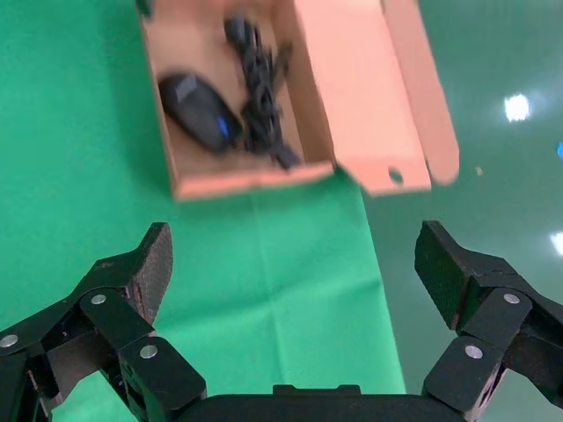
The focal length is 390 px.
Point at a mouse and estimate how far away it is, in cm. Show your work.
Location: (195, 105)
Opposite edges: (164, 77), (235, 142)
Span in the image = sqrt((235 - 164)**2 + (142 - 77)**2) = 96 px
Real span ~ 10.3 cm
Distance = focal length * real span / span in the image = 390 * 10.3 / 96 = 41.8 cm
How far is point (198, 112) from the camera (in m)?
0.415
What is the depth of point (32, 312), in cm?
34.1
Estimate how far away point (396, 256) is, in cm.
51.8
